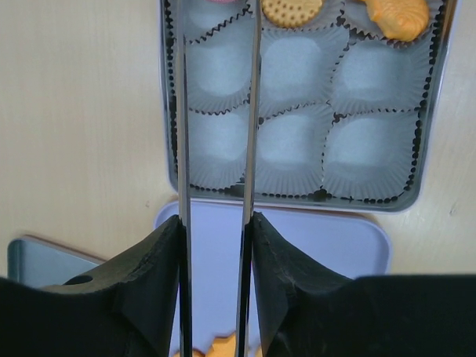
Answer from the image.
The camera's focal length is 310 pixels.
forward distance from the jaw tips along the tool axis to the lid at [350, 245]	5.5 cm
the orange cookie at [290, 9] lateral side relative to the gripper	right
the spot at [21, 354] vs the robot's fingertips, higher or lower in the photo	lower
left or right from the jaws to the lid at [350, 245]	right
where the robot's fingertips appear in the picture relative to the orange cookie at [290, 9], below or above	below
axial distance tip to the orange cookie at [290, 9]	14.2 cm
